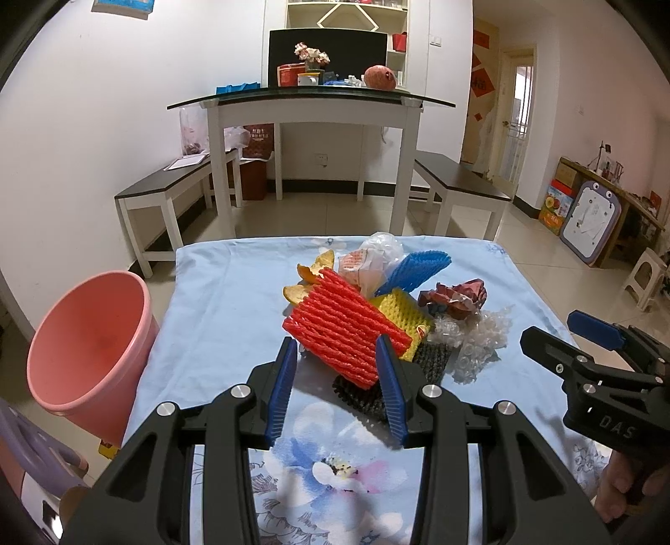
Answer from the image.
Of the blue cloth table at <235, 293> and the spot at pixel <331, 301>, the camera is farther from the blue cloth table at <235, 293>.
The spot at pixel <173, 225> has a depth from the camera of eighty-eight centimetres.
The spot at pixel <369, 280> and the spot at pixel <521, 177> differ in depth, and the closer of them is the spot at pixel <369, 280>.
